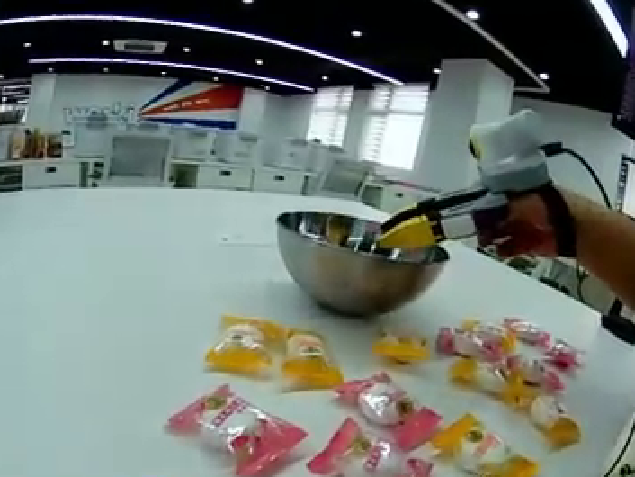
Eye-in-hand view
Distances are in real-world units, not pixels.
The spot at pixel x=182, y=371 from the spot at pixel x=135, y=38, distance? A rough figure will do. Reply in plain English. The spot at pixel x=182, y=371 and the spot at pixel x=135, y=38 sit about 6.9 metres from each other.
What's the spatial distance between the spot at pixel x=121, y=123 and the spot at pixel x=193, y=166? A rough figure will do. Reply in plain English. The direct distance between the spot at pixel x=121, y=123 and the spot at pixel x=193, y=166 works out to 0.6 metres.
nearer the camera? the spot at pixel x=135, y=38 or the spot at pixel x=182, y=371
Reply in plain English. Of the spot at pixel x=135, y=38 and the spot at pixel x=182, y=371, the camera is closer to the spot at pixel x=182, y=371.
If you measured from the camera, how much farther would the spot at pixel x=258, y=67 be than the spot at pixel x=193, y=166? A rough figure will do. Reply in plain English. Along the optical axis, the spot at pixel x=258, y=67 is offset behind the spot at pixel x=193, y=166 by 4.0 metres.
How far is the spot at pixel x=121, y=123 from where the picture was taken? A rough figure will do. Reply in plain English. Along the camera's viewing axis, the spot at pixel x=121, y=123 is 2.0 metres out.
